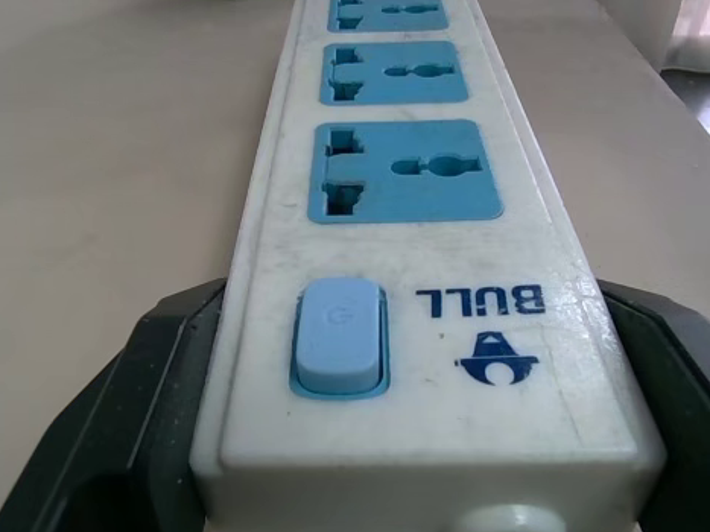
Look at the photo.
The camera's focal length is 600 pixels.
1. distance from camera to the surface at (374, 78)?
Roughly 139 mm.
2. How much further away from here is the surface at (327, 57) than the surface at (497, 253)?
Roughly 57 mm.
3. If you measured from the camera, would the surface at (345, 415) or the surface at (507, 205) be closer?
The surface at (345, 415).
